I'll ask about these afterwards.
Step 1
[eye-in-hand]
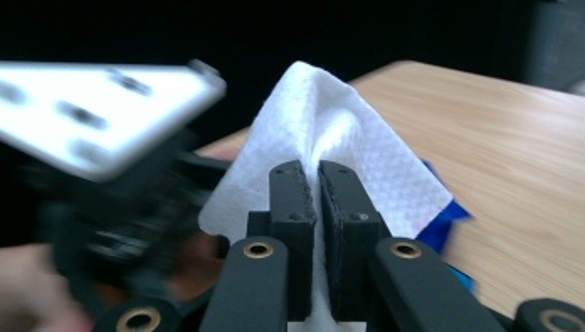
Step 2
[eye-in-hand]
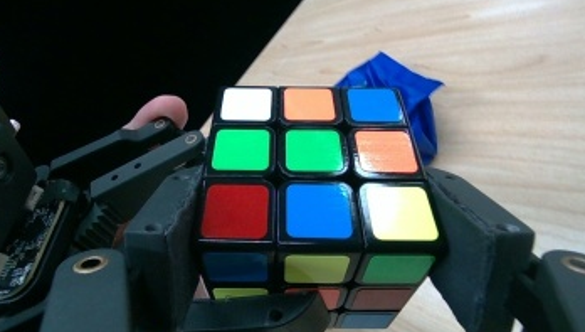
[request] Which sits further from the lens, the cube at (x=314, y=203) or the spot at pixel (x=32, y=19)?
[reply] The spot at pixel (x=32, y=19).
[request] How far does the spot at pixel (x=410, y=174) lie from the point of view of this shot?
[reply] About 8.7 cm.
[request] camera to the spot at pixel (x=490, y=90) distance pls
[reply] About 26.0 cm.
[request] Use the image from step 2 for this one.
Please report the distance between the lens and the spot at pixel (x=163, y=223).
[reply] About 6.4 cm.
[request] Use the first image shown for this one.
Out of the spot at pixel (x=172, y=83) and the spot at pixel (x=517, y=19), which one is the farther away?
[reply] The spot at pixel (x=517, y=19).
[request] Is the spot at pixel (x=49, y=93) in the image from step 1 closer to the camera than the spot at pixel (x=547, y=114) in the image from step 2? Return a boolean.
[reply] True
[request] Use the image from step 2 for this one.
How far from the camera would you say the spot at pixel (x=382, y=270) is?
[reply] About 8.2 cm.
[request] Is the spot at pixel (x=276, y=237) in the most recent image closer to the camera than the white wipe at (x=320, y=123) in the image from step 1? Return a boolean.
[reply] True
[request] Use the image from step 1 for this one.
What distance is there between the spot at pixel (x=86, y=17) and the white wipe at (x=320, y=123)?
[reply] About 78.1 cm.
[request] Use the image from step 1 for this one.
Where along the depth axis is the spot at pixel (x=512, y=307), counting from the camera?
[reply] About 24.8 cm.
